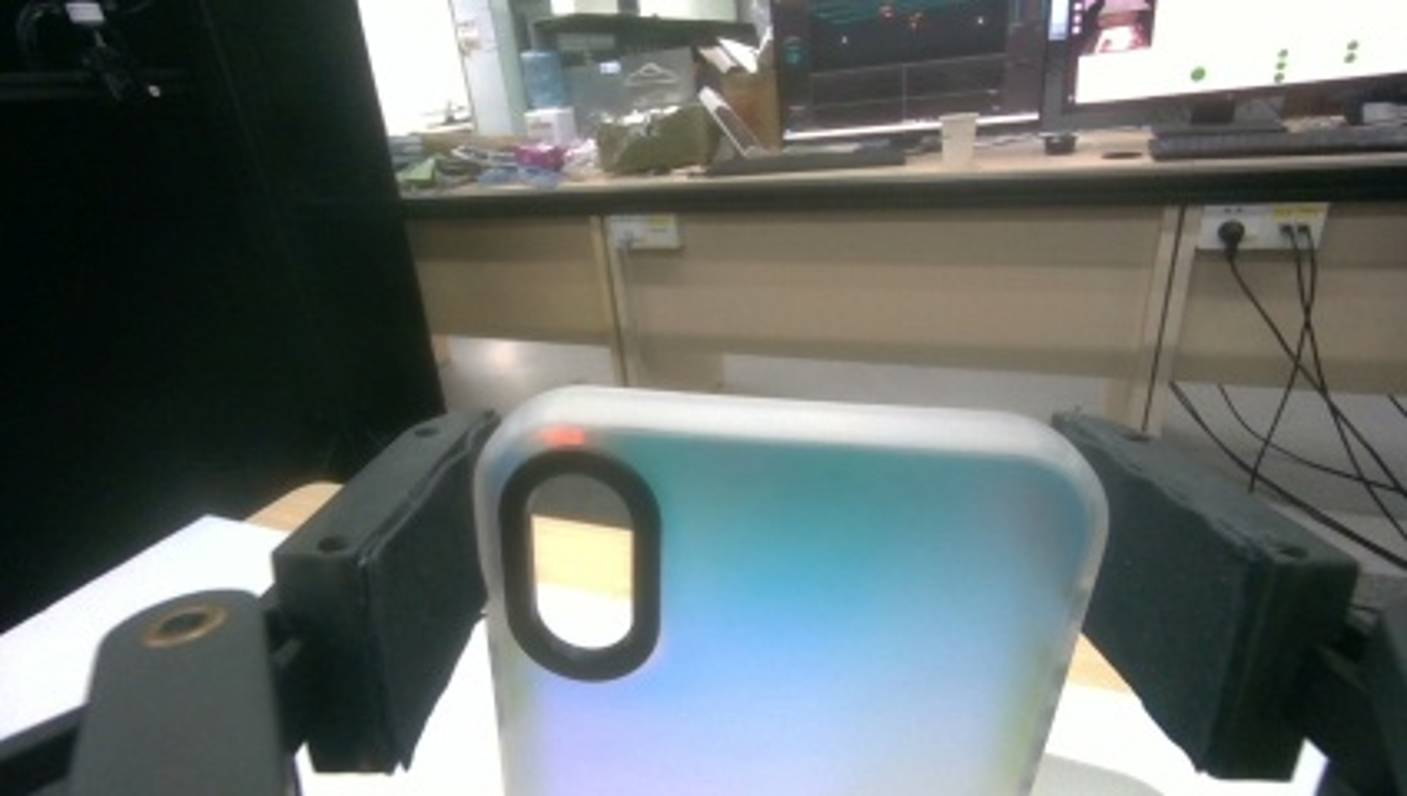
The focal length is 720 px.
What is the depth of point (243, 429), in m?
1.443
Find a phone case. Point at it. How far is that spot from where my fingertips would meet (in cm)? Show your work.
Where the fingertips would meet: at (760, 441), depth ≈ 11.2 cm
Phone case: at (867, 542), depth ≈ 7.4 cm
Ahead = object depth − fingertip depth = 7.4 − 11.2 = -3.8 cm
Right of the fingertips ≈ 0.8 cm
Down from the fingertips ≈ 0.8 cm
Total distance = √(ahead² + right² + down²) = √((-3.8)² + 0.8² + 0.8²) = 4.0 cm
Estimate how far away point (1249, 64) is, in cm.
149.0
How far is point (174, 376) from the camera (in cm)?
130.4
